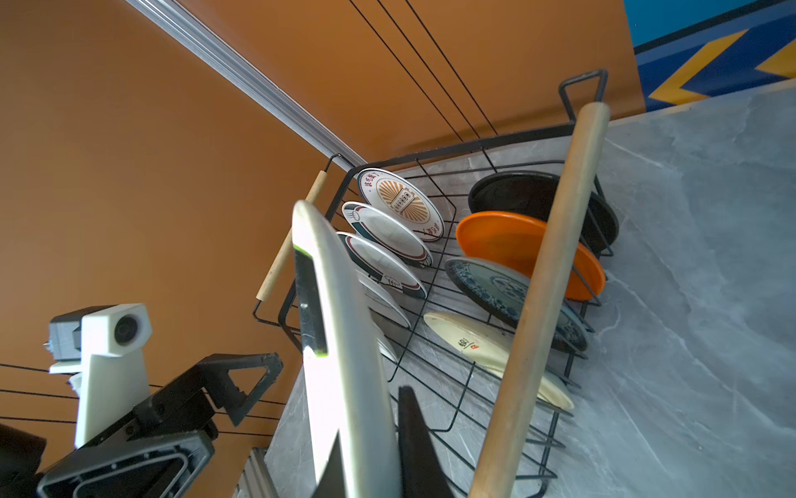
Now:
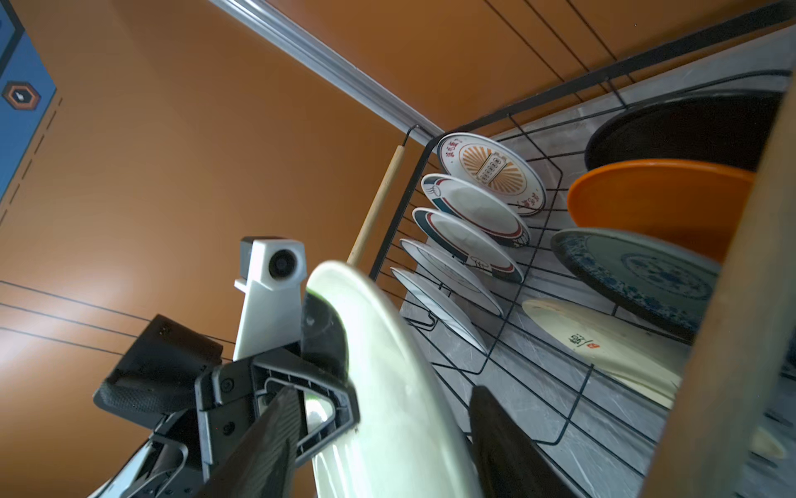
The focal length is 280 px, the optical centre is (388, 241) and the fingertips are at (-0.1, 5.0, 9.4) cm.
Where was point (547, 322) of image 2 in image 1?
[442, 331]
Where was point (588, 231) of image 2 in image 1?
[468, 260]
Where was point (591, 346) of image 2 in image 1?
[473, 347]
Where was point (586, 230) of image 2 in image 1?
[467, 259]
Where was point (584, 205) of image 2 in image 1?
[467, 239]
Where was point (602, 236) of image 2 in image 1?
[477, 265]
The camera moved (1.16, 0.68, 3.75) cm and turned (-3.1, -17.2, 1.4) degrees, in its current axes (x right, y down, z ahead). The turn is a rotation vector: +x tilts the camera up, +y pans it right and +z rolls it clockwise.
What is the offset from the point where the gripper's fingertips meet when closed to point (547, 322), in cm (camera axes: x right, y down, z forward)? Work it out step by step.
In image 1: (442, 331)
Lens distortion: small
Corrected for the turn = (442, 331) rotated by (3.1, 17.2, -1.4) degrees = (538, 321)
Shift in x = 538 - 547 = -9 px, too small to triangulate
Depth ≈ 27.4 cm
Right of the camera ≈ 15.6 cm
Down from the camera ≈ 7.5 cm
From the fingertips = (right, down, depth) - fingertips = (15.6, 7.5, 27.4) - (-0.1, 5.0, 9.4) = (15.7, 2.5, 18.0) cm
If I closed now, would that point be between the fingertips? no
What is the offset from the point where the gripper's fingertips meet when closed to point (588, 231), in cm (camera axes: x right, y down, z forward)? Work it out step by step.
In image 1: (468, 260)
Lens distortion: small
Corrected for the turn = (468, 260) rotated by (3.1, 17.2, -1.4) degrees = (571, 243)
Shift in x = 571 - 588 = -17 px
Pixels from centre = 571 - 388 = 183 px
Depth = (focal length × move right - pixels from centre × move ahead) / shift = (280 × 1.16 - 183 × 3.75) / (-17) = (324.8 - 686.25) / (-17) = -361.45 / (-17) = 21.3 cm
Right of the camera = (x - centre x) × depth / focal length = (588 - 388) × 21.3 / 280 = 15.2 cm
Down from the camera = (y - centre y) × depth / focal length = (231 - 241) × 21.3 / 280 = -0.8 cm
From the fingertips = (right, down, depth) - fingertips = (15.2, -0.8, 21.3) - (-0.1, 5.0, 9.4) = (15.3, -5.8, 11.9) cm
If I closed now, would that point be between the fingertips? no
